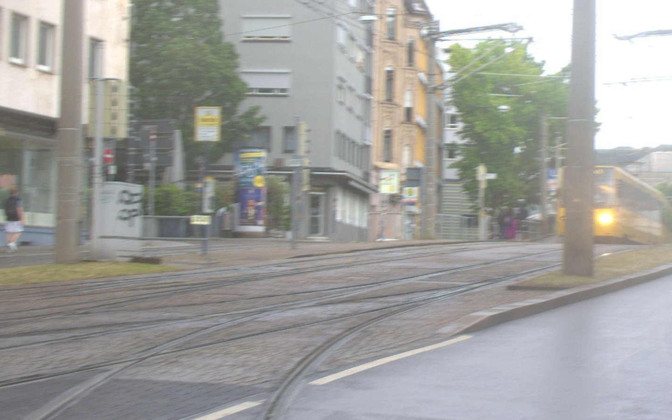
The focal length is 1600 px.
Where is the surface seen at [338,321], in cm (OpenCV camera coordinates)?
(3, 126, 1826)

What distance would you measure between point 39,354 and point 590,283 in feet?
40.5

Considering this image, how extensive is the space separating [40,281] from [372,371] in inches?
521

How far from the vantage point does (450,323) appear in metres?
17.8

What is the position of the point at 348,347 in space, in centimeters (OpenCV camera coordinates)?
(12, 130, 1526)

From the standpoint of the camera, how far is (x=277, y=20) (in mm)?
78774

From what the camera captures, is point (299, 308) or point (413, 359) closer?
point (413, 359)

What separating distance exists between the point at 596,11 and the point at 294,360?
1449cm

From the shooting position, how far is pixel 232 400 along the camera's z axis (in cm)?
1112

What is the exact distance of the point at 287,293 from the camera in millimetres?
23463

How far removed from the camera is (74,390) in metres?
11.6

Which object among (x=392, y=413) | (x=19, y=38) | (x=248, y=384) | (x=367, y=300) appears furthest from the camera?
(x=19, y=38)

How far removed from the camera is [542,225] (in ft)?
226

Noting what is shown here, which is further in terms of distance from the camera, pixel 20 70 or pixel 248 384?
pixel 20 70

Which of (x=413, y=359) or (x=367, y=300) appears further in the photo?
(x=367, y=300)

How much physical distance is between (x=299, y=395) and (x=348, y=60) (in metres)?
66.9

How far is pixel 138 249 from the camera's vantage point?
102 feet

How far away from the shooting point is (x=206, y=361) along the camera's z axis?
13676 mm

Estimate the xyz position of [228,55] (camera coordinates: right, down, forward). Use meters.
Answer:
(-4.84, -6.92, 72.16)

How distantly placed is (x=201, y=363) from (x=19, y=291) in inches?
394

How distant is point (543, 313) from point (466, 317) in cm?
148

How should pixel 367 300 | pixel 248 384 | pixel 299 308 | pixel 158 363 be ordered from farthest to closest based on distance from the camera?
pixel 367 300 → pixel 299 308 → pixel 158 363 → pixel 248 384

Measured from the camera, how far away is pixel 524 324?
18.5 m
